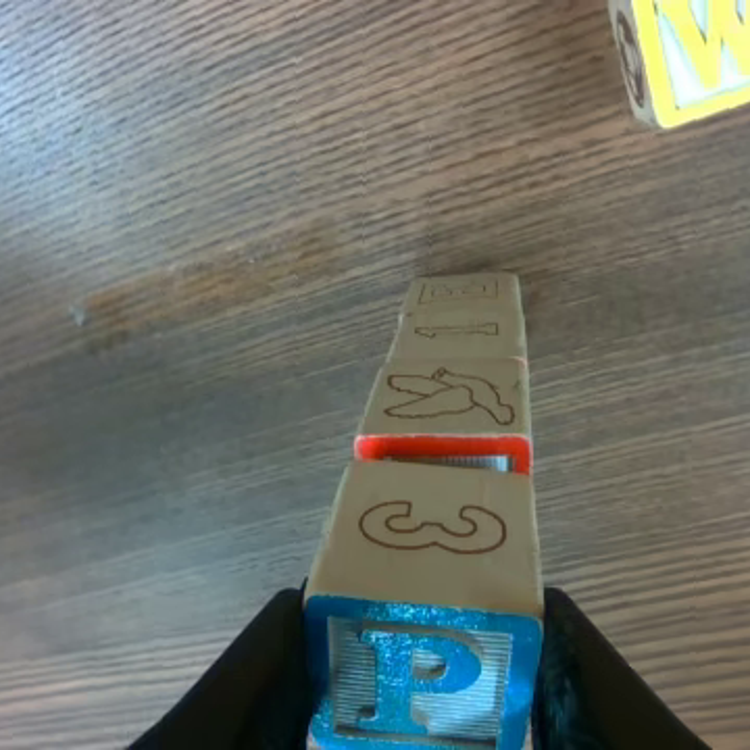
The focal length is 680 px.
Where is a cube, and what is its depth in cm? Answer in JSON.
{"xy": [421, 592], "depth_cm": 8.4}
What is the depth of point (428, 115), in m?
0.176
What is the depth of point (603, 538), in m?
0.227
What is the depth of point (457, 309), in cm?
16.6
